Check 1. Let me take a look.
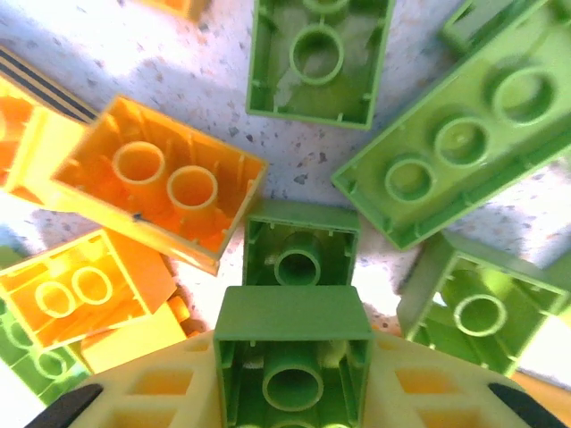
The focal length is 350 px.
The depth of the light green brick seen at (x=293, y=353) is eight centimetres.
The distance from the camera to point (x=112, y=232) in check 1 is eleven centimetres.
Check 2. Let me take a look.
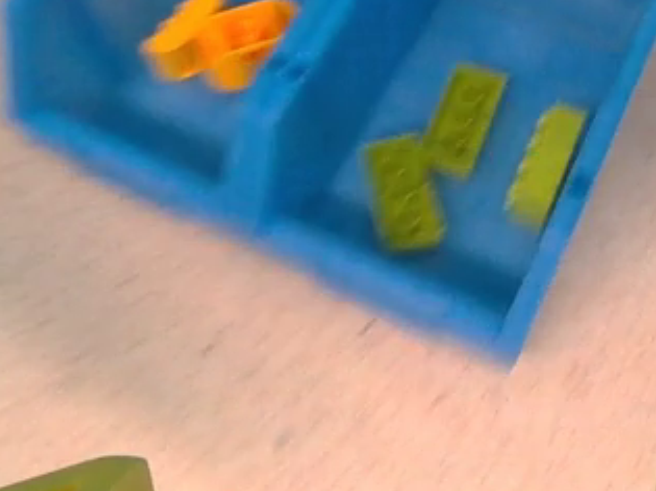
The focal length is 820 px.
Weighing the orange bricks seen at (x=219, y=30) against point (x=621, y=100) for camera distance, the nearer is point (x=621, y=100).
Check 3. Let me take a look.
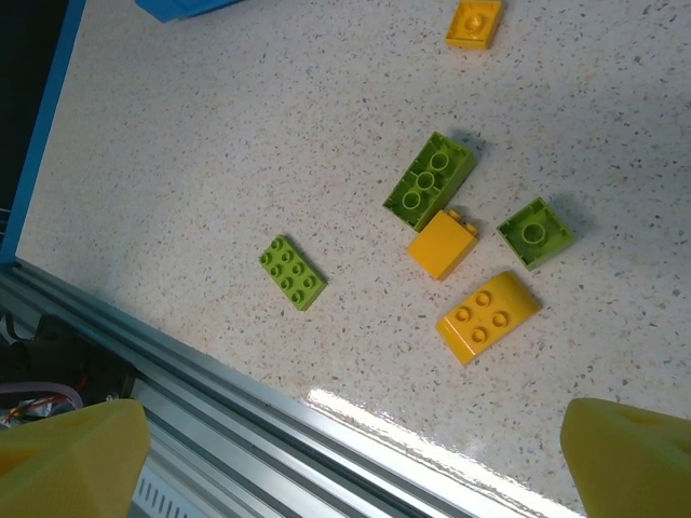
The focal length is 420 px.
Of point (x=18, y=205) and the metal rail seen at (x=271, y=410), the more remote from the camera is point (x=18, y=205).
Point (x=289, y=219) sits thirty-seven centimetres from the camera.
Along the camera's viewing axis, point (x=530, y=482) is twenty-five centimetres out.
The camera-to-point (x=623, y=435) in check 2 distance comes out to forty-one centimetres.
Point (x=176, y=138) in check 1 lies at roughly ten centimetres from the camera.
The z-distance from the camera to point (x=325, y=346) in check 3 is thirty-four centimetres.
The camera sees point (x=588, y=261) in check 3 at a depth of twenty-six centimetres.
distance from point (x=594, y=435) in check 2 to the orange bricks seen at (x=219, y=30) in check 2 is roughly thirty-one centimetres
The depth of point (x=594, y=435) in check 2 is forty-one centimetres.
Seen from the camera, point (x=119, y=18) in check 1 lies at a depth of eleven centimetres.
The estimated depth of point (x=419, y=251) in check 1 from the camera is eleven centimetres.
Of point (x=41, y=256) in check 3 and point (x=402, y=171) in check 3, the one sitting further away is point (x=41, y=256) in check 3.
